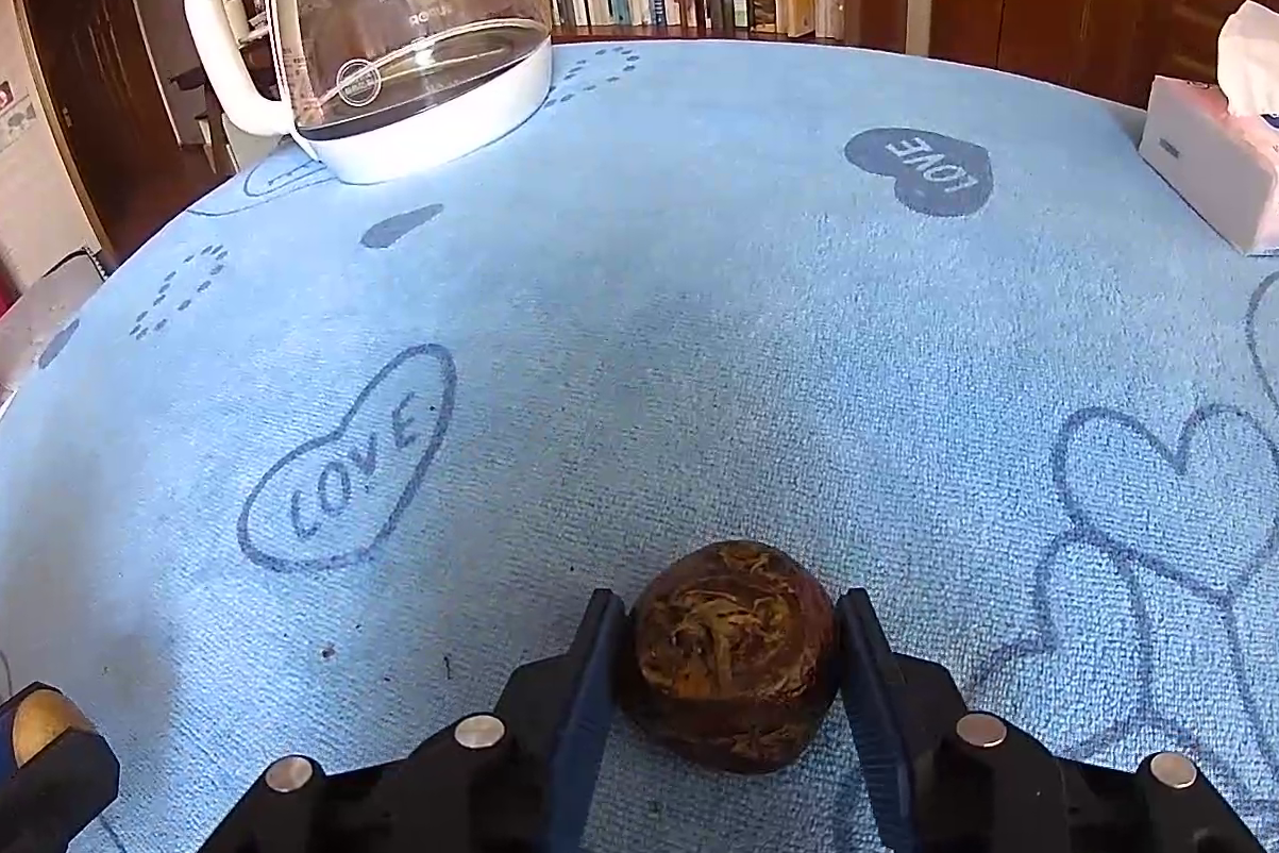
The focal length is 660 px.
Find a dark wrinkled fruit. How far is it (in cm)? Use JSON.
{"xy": [728, 671], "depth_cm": 10.1}
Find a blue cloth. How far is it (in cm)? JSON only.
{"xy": [338, 461], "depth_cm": 16.2}
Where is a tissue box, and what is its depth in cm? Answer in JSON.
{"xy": [1224, 172], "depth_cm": 20.0}
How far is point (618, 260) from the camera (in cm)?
20.6
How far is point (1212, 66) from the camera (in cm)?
71.6
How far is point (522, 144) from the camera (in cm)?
27.9
